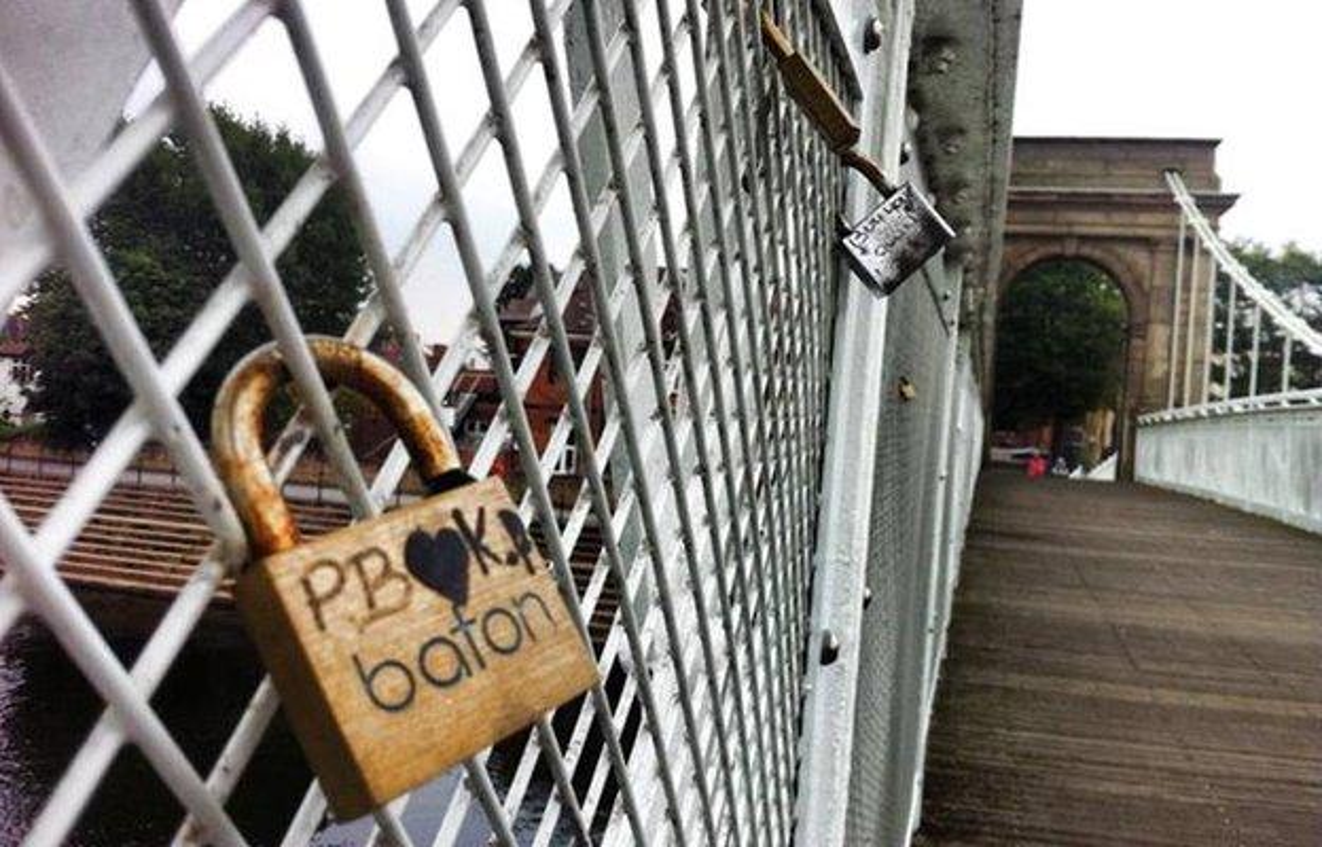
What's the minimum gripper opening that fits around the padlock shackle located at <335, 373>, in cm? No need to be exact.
4 cm or so.
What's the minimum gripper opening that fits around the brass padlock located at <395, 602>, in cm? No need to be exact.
5 cm or so.
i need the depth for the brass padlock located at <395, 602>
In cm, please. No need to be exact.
Roughly 30 cm from the viewpoint.
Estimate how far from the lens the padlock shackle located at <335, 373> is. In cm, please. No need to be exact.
I'd estimate 31 cm.
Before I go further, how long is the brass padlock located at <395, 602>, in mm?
I'd put the brass padlock located at <395, 602> at 75 mm.
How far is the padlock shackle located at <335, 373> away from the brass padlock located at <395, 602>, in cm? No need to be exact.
Somewhere around 4 cm.
